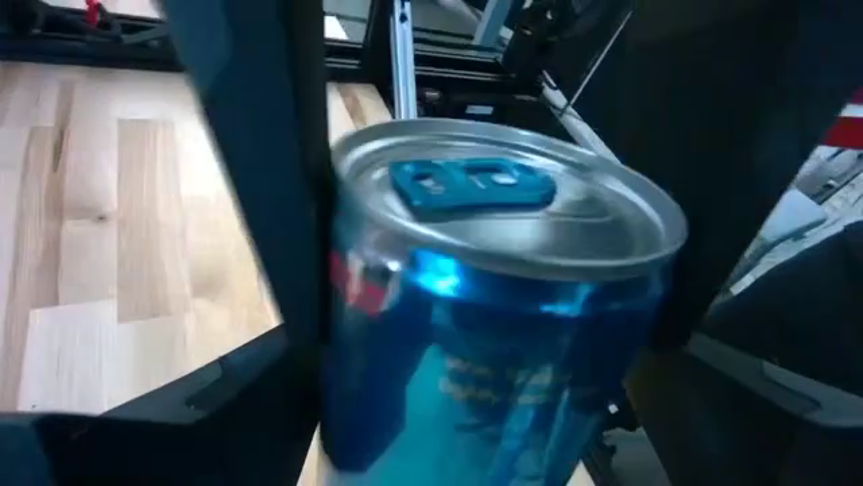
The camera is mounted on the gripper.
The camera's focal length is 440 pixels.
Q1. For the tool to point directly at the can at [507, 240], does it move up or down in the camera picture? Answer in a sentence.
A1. Pointing the TCP at the can means moving it in the image up.

